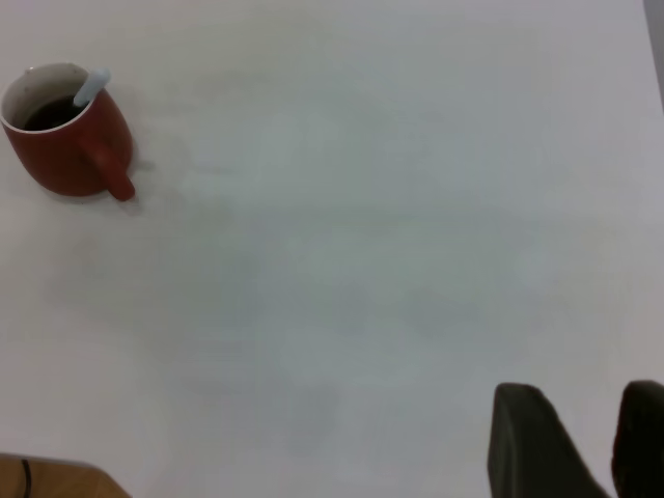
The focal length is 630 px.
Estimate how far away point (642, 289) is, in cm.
52.3
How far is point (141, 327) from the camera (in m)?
0.507
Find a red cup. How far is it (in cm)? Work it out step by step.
Location: (79, 158)
Opposite edges: (23, 164), (119, 112)
Apparent size = √((119 − 23)² + (164 − 112)²) = 109 px
Physical size ≈ 9.1 cm
Distance = focal length × physical size / apparent size = 630 × 9.1 / 109 = 52.6 cm
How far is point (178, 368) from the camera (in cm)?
49.0
